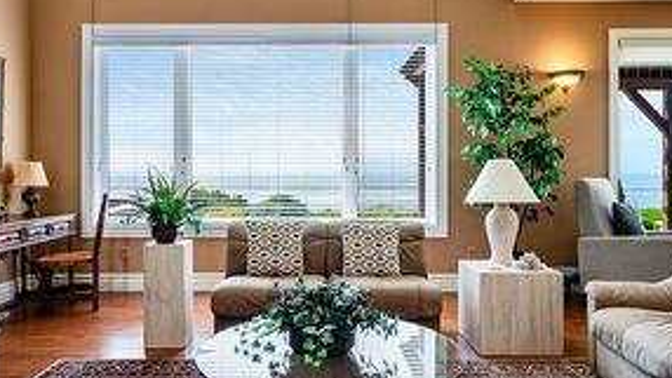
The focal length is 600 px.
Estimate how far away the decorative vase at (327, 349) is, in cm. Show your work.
Edge pixels: (288, 339), (353, 342)
Physical size ≈ 26.6 cm
Size in pixels = √((353 - 288)² + (342 - 339)²) = 65 px
Distance from the camera = focal length × physical size / size in pixels = 600 × 26.6 / 65 = 245.5 cm
